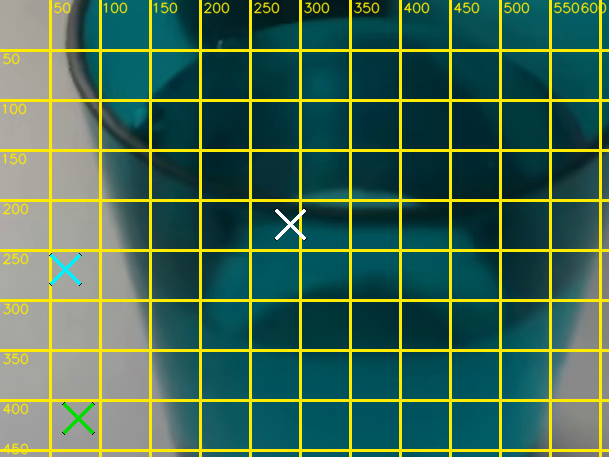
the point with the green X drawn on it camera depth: 208 millimeters
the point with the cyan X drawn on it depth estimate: 233 millimeters
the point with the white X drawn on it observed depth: 107 millimeters
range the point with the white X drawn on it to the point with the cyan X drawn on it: 137 millimeters
